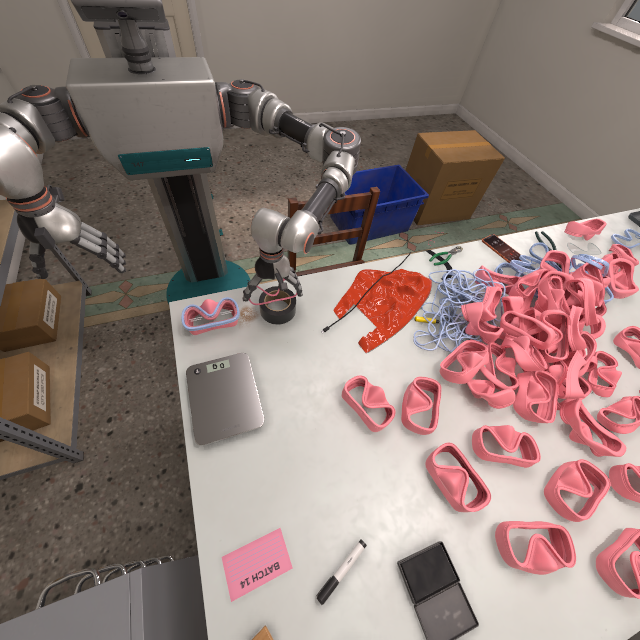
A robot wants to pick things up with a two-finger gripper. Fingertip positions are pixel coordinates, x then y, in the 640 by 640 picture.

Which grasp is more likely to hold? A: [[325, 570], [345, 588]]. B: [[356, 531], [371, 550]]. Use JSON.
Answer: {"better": "A", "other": "slips"}

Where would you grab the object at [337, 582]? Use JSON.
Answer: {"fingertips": [[335, 561], [350, 580]]}

